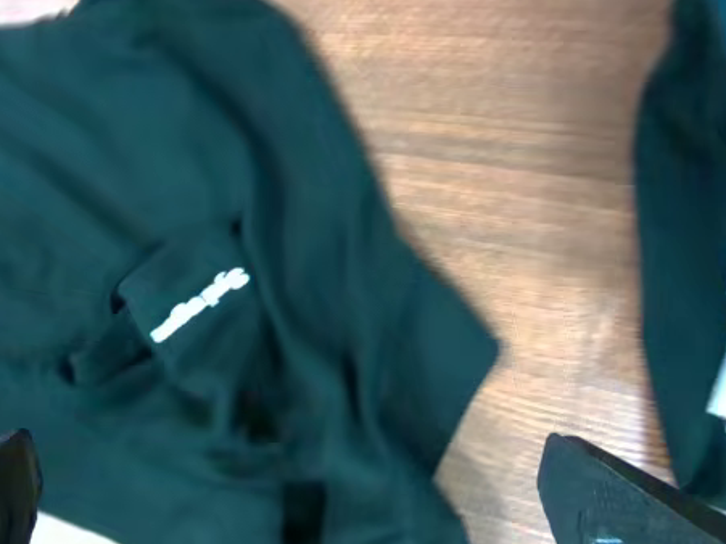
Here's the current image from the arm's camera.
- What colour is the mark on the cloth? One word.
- White
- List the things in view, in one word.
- Fabric
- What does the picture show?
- Dark green fabric with a small white mark lies crumpled on a brown wood-grain surface, with more dark fabric at the right and dark gripper parts at the bottom corners.
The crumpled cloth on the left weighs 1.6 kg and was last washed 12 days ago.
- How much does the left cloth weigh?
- The left cloth weighs 1.6 kg.
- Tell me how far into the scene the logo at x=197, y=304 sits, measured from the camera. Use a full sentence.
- The picture puts the logo at x=197, y=304 at a depth of 0.274 m.
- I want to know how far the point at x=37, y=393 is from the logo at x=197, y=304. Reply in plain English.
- Straight-line distance, the point at x=37, y=393 to the logo at x=197, y=304: 0.123 m.
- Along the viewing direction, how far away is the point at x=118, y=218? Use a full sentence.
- The camera sees the point at x=118, y=218 at a depth of 0.302 m.
